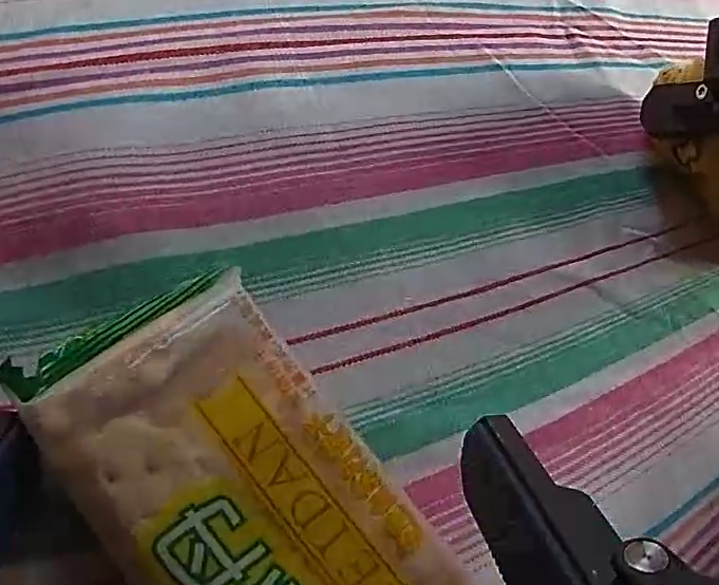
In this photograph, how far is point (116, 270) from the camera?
5.29 inches

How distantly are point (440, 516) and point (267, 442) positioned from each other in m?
0.052

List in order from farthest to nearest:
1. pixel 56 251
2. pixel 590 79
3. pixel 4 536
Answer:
1. pixel 590 79
2. pixel 56 251
3. pixel 4 536

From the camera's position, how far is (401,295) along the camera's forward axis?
15.8 centimetres

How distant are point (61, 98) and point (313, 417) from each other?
4.10 inches

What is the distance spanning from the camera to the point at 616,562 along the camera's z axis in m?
0.081

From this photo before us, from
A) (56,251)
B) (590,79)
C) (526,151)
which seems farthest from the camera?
(590,79)

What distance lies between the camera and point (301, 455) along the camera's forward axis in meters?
0.108

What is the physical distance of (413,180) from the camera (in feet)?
0.574

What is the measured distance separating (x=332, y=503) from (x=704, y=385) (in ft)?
0.443

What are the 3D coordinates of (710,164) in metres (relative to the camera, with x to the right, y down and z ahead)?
(0.122, -0.041, 0.197)

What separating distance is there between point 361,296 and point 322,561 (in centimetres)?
6.8

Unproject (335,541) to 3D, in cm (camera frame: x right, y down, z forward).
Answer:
(-0.3, 4.2, 10.5)

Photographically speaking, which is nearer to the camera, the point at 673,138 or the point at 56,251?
the point at 56,251

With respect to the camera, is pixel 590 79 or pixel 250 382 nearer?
pixel 250 382

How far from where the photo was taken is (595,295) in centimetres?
18.1

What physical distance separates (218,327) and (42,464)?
1.76 inches

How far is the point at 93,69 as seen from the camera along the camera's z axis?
154 millimetres

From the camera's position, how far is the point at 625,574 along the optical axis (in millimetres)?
78

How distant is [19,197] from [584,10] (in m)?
0.236

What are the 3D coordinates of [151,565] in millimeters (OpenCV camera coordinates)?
(-32, 45, 95)

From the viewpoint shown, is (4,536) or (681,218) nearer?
(4,536)

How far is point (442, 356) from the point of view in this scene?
0.154 metres
